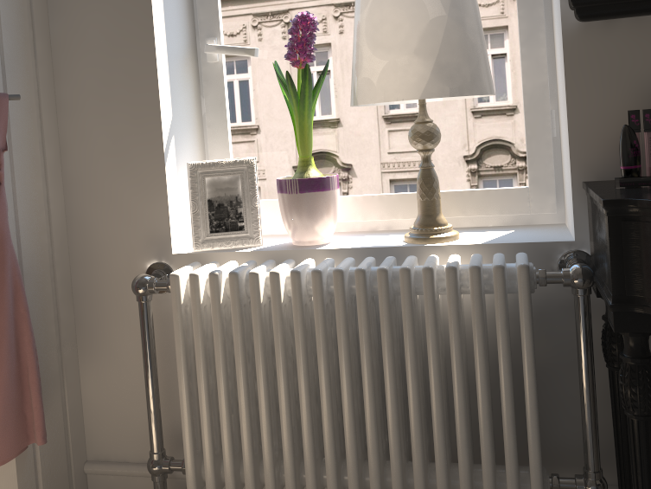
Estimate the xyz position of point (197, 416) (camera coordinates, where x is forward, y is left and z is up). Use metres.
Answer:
(1.83, 0.30, -0.40)

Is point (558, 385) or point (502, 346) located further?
point (558, 385)

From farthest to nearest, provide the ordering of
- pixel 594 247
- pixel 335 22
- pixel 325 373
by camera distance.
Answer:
pixel 335 22, pixel 325 373, pixel 594 247

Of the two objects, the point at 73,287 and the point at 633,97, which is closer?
the point at 633,97

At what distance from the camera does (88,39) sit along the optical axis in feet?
6.11

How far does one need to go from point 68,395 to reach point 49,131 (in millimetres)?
672

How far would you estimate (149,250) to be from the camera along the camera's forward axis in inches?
75.5

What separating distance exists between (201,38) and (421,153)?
712mm

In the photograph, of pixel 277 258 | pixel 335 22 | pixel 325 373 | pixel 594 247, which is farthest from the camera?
pixel 335 22

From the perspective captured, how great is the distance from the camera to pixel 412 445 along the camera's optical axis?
1.67 metres

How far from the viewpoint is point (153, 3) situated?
1.82m

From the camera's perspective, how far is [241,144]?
2082 mm

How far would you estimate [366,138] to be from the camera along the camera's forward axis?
200cm

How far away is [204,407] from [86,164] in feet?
2.22

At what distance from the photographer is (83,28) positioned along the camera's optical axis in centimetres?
186

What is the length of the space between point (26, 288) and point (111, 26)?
669mm

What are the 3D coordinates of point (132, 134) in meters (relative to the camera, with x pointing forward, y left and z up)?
(1.88, 0.48, 0.27)

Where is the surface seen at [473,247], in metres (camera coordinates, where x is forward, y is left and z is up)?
(1.73, -0.33, -0.01)

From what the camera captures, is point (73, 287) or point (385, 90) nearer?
point (385, 90)

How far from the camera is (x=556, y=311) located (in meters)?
1.72

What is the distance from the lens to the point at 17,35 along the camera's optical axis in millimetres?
1756

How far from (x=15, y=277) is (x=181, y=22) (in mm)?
783

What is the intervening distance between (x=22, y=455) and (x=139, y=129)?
2.63 feet
